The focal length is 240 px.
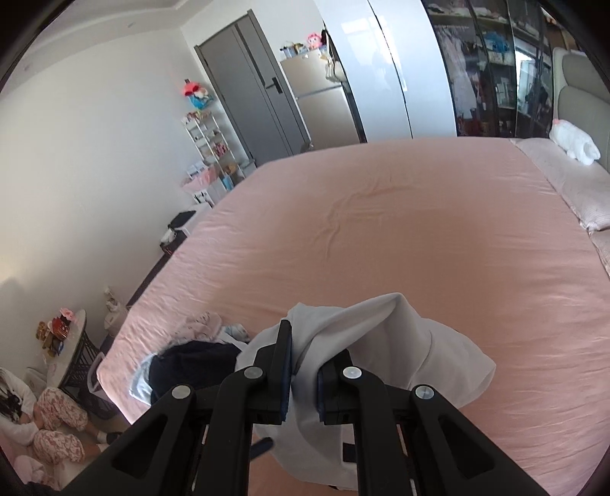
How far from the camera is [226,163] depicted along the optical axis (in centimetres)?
227.8

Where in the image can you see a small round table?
[73,336]

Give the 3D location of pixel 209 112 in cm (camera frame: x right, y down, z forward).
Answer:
(-104.0, -165.2, 198.3)

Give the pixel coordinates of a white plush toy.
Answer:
(574, 145)

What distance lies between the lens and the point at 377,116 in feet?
4.921

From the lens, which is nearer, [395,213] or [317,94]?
[395,213]

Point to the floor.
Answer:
[116, 423]

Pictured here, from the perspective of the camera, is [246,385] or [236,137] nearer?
[246,385]

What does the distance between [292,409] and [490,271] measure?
0.458 m

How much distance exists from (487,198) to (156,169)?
91.95 inches

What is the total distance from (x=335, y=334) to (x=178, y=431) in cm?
7.5

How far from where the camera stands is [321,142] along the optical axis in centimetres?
189.8

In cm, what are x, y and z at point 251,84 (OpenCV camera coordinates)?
(-58.8, -195.4, 192.5)

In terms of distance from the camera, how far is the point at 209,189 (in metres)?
2.000

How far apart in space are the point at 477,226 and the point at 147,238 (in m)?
2.189

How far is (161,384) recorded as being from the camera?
31.9 cm

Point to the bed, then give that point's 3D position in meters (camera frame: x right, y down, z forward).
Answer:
(381, 229), at (0.188, -0.090, 0.558)

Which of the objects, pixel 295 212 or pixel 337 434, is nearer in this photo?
pixel 337 434

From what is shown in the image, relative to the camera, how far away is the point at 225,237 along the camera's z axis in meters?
0.809

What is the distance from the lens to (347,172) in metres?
0.857

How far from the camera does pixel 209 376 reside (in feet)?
1.108

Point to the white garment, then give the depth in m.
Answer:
(400, 343), 0.109 m
